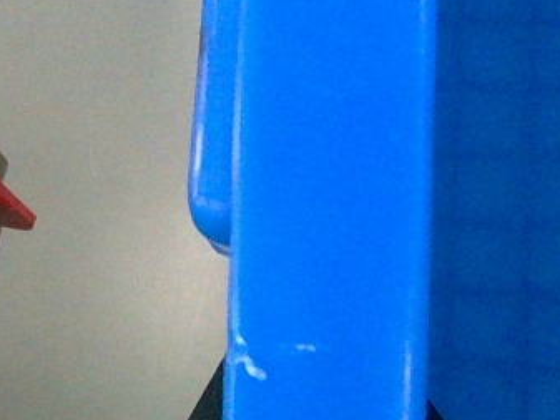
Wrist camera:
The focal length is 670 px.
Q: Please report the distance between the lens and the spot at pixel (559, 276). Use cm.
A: 20.6 centimetres
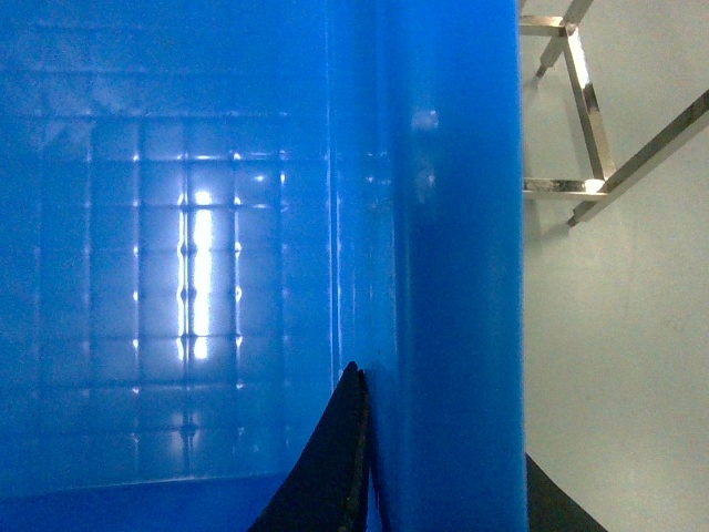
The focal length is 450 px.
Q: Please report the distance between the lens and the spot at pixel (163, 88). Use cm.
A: 21.5 centimetres
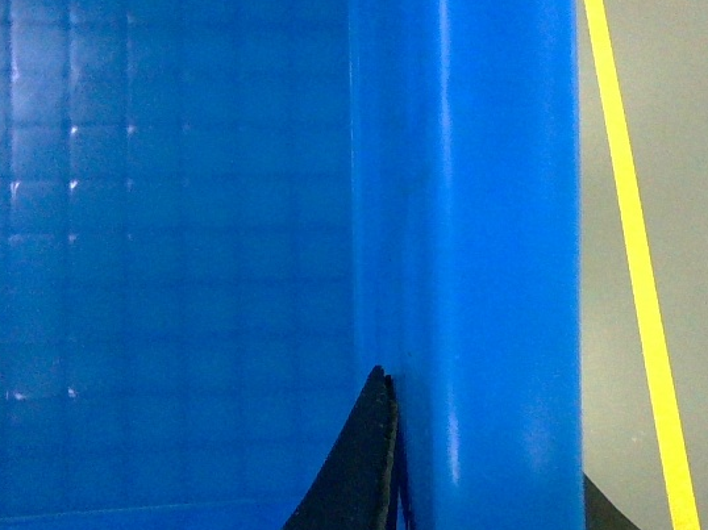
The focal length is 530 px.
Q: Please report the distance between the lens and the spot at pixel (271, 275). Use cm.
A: 22.1 centimetres
